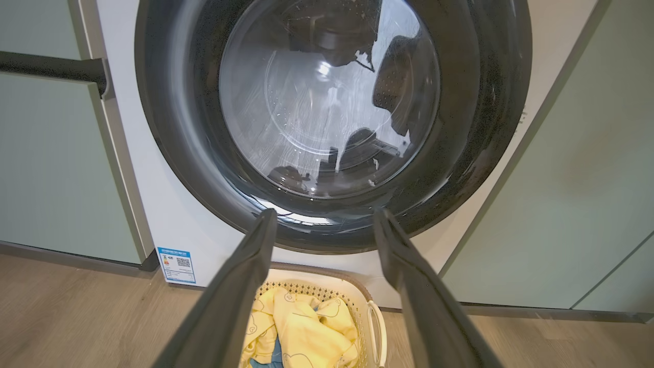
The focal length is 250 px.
The basket near column 376, row 327 — depth? Answer in a sentence. Relative to the camera, the basket near column 376, row 327 sits at a depth of 42.5 cm.
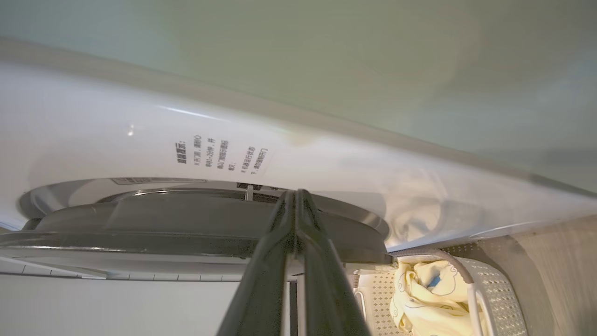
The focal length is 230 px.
The spot at pixel column 524, row 300 — depth? Answer in a sentence. Relative to the camera, the spot at pixel column 524, row 300 sits at a depth of 34.3 cm.
